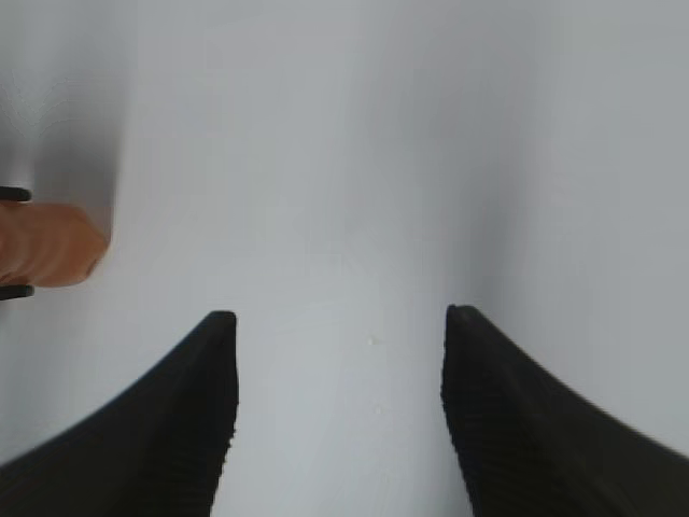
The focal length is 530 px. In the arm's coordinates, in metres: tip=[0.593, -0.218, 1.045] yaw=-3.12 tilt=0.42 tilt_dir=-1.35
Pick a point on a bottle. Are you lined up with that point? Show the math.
Bottle: pixel (48, 246)
Spot straight below the gripper: (366, 265)
Error right in the picture ≈ -0.209 m
Error up in the picture ≈ 0.018 m
Picture right, in the arm's axes = (cos(yaw), sin(yaw)) = (cos(-3.12), sin(-3.12)) = (-1.000, -0.022)
Picture up, in the arm's axes = (-sin(yaw), cos(yaw)) = (0.022, -1.000)
Move = error right * picture right + error up * picture up = -0.209 * (-1.000, -0.022) + 0.018 * (0.022, -1.000) = (0.209, -0.013) m
Goal = tip + move = (0.593, -0.218) + (0.209, -0.013) = (0.802, -0.231) m
Distance to move = sqrt(0.209^2 + (-0.013)^2) = 0.209 m
Lined up (within 0.02 m)? 0.209 >= 0.02, so no
